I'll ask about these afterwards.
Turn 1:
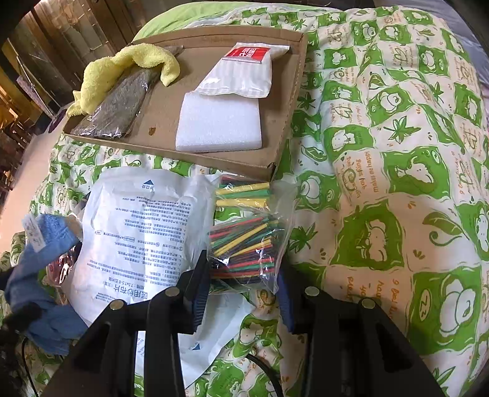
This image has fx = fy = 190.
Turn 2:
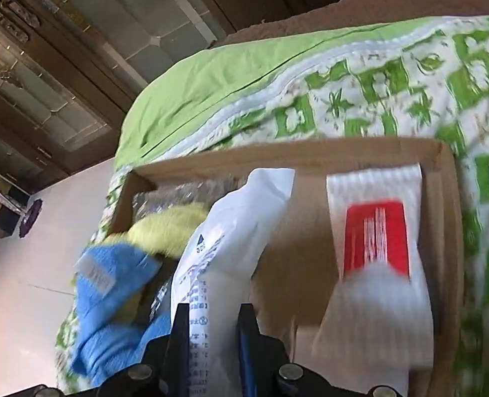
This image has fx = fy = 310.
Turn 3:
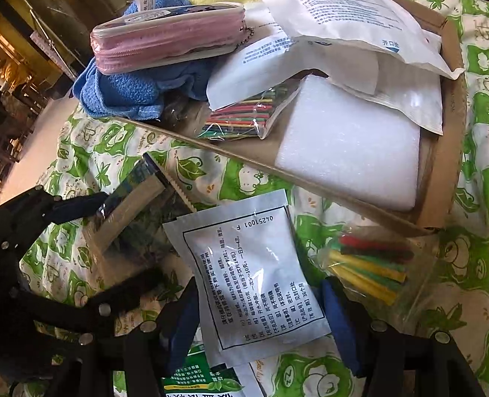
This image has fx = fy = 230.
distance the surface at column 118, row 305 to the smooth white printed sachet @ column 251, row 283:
7.7 cm
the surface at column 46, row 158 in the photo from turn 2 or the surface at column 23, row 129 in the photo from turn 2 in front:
The surface at column 23, row 129 in the photo from turn 2
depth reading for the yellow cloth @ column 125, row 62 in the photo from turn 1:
16.8 cm
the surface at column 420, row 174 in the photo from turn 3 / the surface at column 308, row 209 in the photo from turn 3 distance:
6.6 cm
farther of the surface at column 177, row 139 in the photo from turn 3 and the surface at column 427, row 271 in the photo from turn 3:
The surface at column 177, row 139 in the photo from turn 3
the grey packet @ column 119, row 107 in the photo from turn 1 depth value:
17.8 cm
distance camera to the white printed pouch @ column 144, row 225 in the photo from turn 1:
12.0 cm
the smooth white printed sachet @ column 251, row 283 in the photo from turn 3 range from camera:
10.4 cm
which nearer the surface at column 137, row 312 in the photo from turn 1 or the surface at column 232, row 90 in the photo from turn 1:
The surface at column 137, row 312 in the photo from turn 1
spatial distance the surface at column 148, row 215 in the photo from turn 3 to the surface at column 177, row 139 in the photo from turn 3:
5.8 cm
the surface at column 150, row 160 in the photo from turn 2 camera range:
40.0 cm
